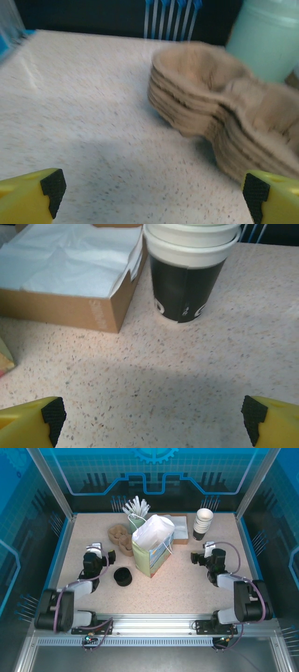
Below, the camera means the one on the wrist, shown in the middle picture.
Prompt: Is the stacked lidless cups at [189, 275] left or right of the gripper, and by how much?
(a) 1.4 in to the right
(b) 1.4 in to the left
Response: a

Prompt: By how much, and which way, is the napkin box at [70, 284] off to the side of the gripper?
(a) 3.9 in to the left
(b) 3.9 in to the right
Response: a

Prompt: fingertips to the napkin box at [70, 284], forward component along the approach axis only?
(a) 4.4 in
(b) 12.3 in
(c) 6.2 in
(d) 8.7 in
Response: c

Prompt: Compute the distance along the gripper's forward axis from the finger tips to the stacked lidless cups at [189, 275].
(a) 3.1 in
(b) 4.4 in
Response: b

